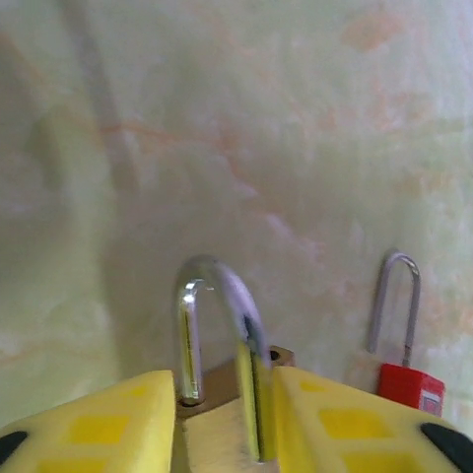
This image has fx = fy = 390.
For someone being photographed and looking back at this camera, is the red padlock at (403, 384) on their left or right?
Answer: Left.
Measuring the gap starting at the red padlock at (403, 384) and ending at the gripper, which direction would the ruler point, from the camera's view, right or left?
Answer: Left.
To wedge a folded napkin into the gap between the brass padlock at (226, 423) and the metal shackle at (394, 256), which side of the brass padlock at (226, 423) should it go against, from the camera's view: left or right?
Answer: Right.
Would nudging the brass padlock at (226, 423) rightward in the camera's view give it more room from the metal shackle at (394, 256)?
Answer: No.
